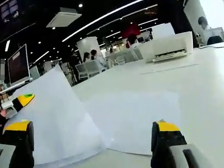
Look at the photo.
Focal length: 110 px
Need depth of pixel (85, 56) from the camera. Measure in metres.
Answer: The camera is separated from pixel (85, 56) by 3.691 metres.
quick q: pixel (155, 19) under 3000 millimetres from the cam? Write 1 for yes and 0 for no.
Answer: 0
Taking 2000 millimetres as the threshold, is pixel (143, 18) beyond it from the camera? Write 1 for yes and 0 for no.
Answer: 1
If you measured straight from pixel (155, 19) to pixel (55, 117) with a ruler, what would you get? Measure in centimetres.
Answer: Measured point to point, pixel (155, 19) and pixel (55, 117) are 601.7 centimetres apart.
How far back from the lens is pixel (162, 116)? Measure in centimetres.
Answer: Pixel (162, 116) is at a depth of 18.1 centimetres.
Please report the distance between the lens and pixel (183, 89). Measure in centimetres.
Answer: Looking through the camera, pixel (183, 89) is about 23.9 centimetres away.
